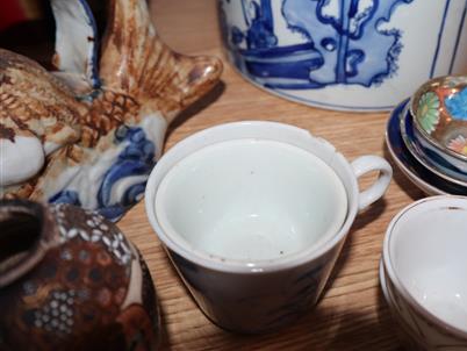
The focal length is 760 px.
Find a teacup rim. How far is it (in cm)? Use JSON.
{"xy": [244, 264], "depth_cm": 27.8}
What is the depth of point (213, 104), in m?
0.432
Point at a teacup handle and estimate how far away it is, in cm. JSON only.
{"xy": [379, 183], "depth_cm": 33.2}
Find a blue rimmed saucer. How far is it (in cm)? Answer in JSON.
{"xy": [457, 188], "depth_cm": 35.2}
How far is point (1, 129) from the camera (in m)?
0.292
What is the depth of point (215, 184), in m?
0.346
